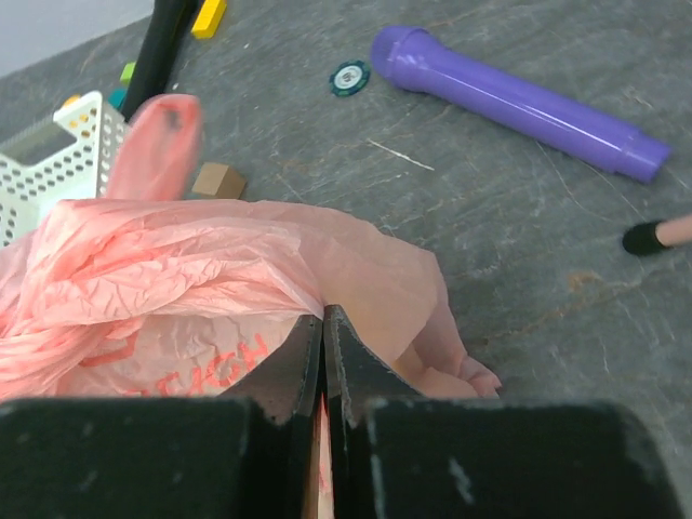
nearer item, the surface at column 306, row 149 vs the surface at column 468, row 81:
The surface at column 468, row 81
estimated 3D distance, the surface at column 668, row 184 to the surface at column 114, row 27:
68.8 cm
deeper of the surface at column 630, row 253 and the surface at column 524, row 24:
The surface at column 524, row 24
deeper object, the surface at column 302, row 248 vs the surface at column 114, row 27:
The surface at column 114, row 27
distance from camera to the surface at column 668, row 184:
30.1 cm
